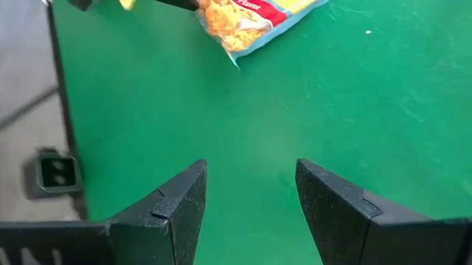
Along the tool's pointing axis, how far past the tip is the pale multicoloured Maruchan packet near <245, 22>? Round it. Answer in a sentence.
The remaining forward travel before the fingers are even with the pale multicoloured Maruchan packet near <245, 22> is 15 cm.

